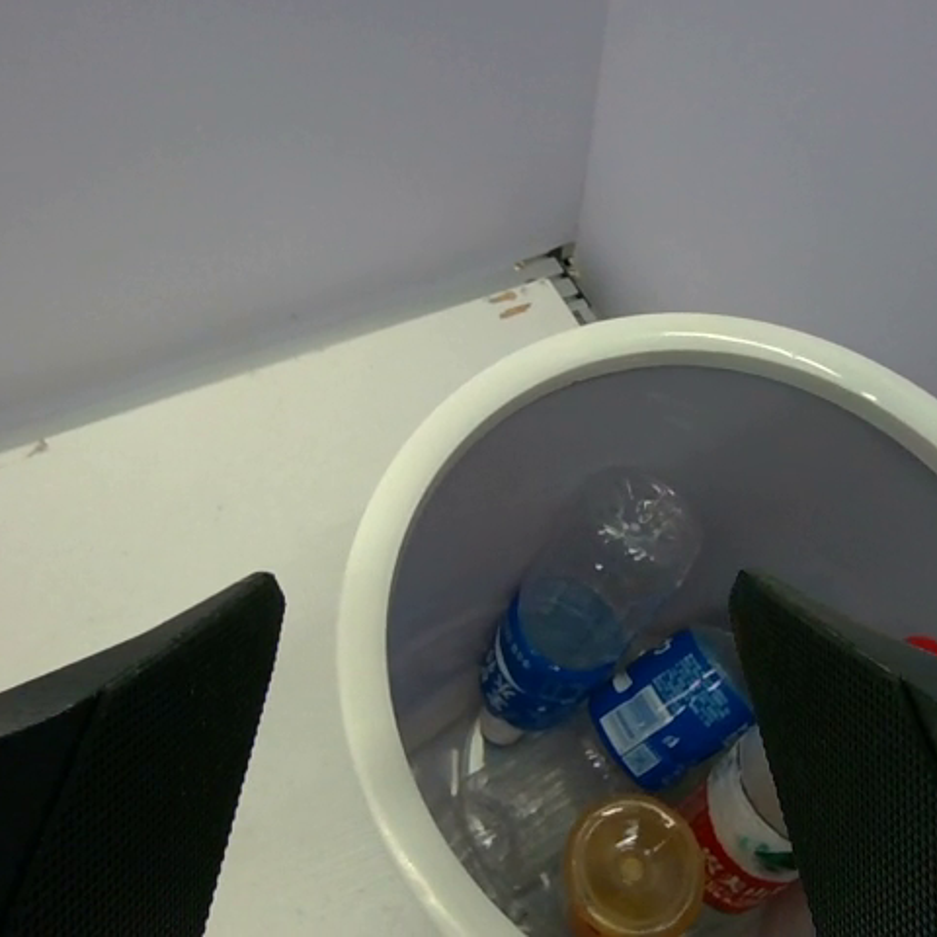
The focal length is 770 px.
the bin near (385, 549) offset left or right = left by 4.0 centimeters
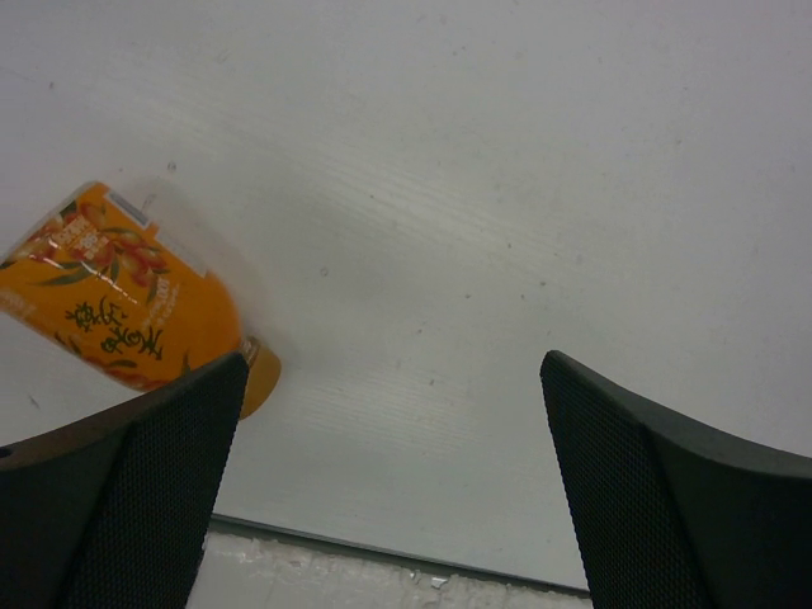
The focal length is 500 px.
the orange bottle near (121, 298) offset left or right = left by 10.4 centimeters
